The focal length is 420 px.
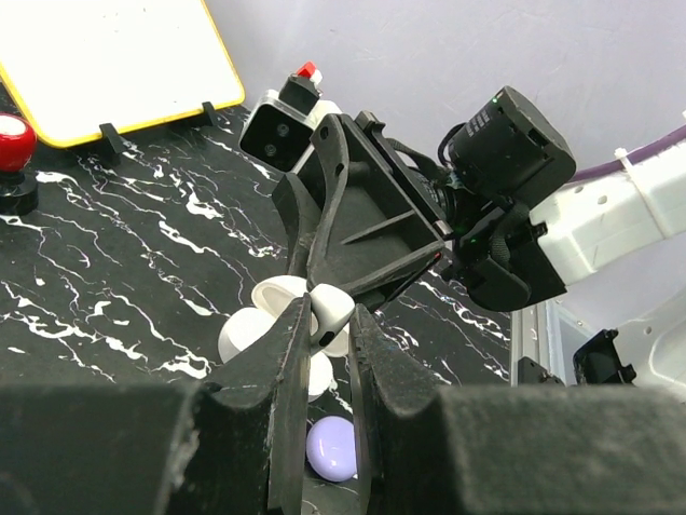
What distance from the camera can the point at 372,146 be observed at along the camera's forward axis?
240 mm

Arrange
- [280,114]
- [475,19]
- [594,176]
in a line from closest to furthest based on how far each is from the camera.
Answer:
[280,114], [594,176], [475,19]

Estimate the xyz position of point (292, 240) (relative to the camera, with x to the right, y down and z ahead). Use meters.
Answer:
(-0.028, -0.010, 0.235)

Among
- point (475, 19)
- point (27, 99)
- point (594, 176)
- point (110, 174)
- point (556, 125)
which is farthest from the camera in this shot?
point (556, 125)

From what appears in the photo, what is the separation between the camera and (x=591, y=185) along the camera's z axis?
0.960 ft

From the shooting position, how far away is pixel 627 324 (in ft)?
1.283

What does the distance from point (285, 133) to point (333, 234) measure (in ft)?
0.379

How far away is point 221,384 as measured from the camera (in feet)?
0.253

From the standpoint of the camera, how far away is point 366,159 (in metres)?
0.232

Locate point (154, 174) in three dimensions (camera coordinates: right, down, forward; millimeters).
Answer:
(-205, -90, 455)

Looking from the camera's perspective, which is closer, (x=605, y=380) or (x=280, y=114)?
(x=280, y=114)

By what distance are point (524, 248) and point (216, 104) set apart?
433 mm

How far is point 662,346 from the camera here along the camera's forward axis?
352mm

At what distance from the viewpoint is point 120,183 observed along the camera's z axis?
424 mm

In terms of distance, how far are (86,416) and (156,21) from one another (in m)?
0.586

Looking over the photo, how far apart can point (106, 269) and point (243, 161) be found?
9.73 inches

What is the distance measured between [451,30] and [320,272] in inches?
19.59

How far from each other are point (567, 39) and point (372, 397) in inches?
23.23

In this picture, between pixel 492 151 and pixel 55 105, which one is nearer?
pixel 492 151

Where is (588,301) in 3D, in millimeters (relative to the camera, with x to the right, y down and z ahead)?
(402, 73, 695)

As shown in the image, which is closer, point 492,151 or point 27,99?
point 492,151

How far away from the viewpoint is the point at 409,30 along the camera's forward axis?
0.558 meters

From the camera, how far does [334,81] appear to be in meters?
0.621
